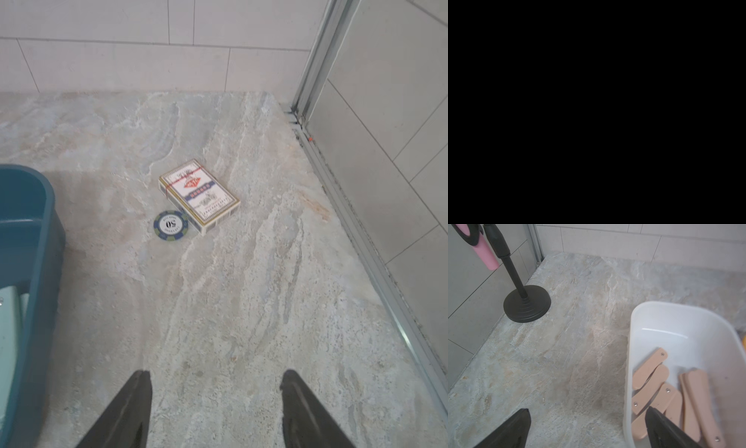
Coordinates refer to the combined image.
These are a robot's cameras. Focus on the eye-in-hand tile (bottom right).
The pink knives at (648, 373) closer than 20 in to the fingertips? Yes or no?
yes
